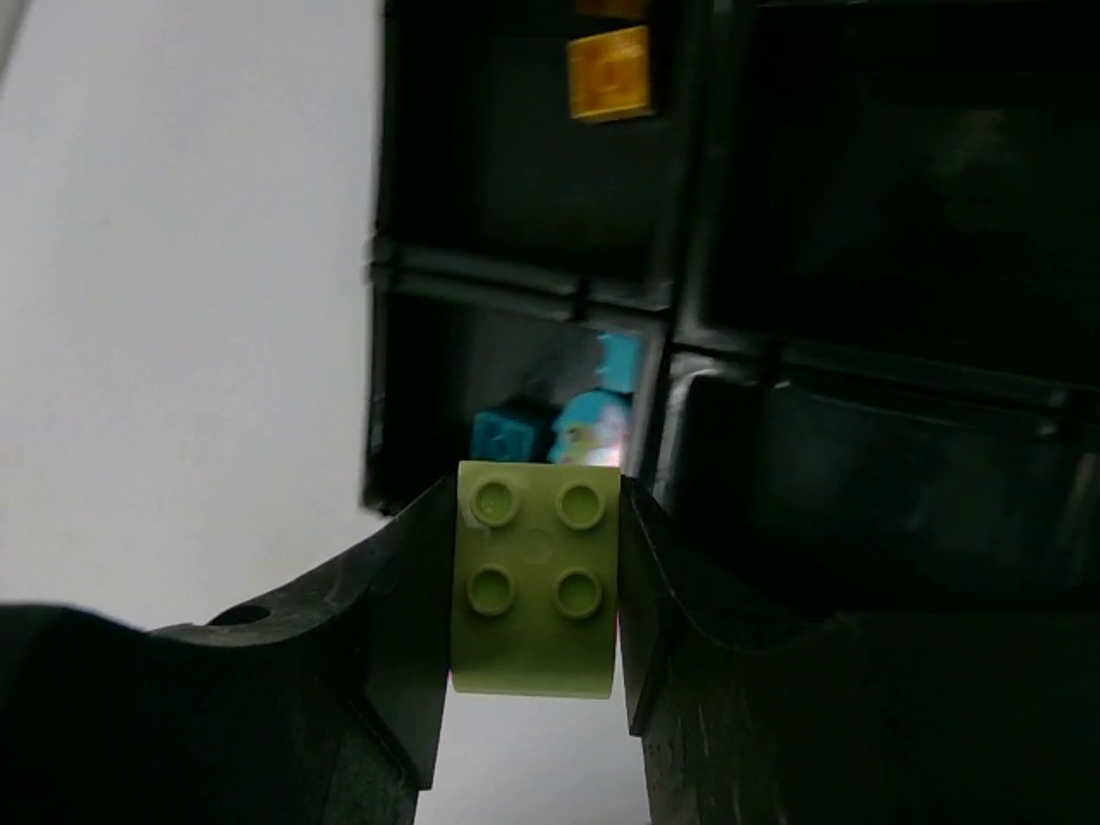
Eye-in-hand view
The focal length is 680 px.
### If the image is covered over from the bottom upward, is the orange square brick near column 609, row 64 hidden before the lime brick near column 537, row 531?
no

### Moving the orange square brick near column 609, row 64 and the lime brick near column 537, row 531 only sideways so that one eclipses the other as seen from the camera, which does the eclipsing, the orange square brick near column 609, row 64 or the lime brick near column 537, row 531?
the lime brick

